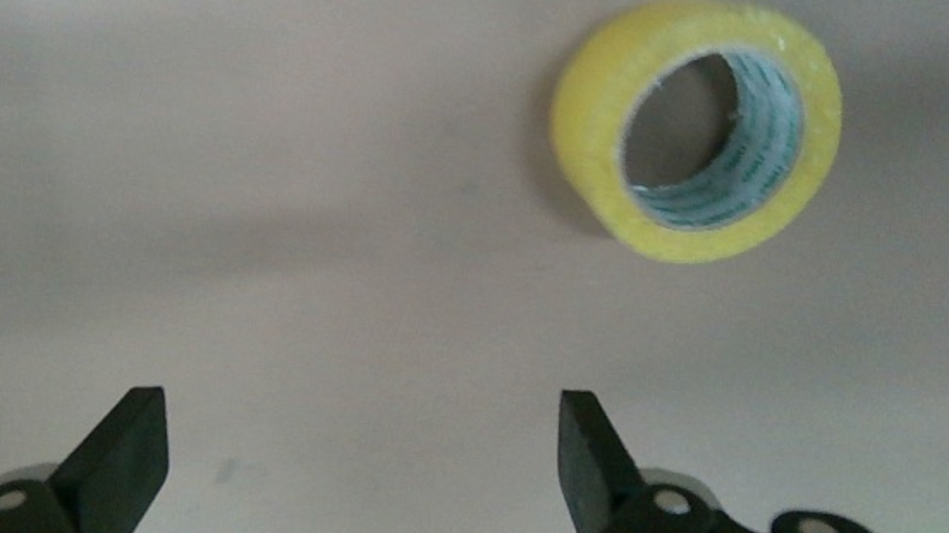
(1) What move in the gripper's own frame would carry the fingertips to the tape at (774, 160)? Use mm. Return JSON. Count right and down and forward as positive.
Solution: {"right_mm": 173, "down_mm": -58, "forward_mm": 134}
